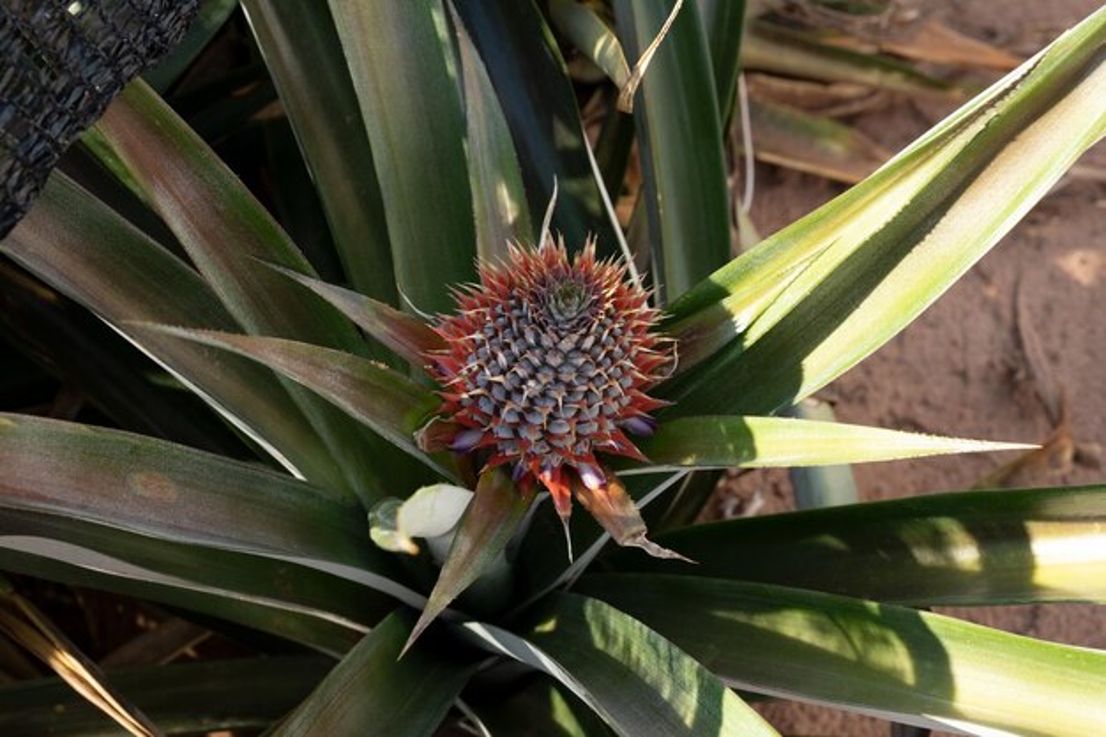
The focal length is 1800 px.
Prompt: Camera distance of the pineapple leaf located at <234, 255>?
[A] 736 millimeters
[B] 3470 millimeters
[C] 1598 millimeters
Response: [A] 736 millimeters

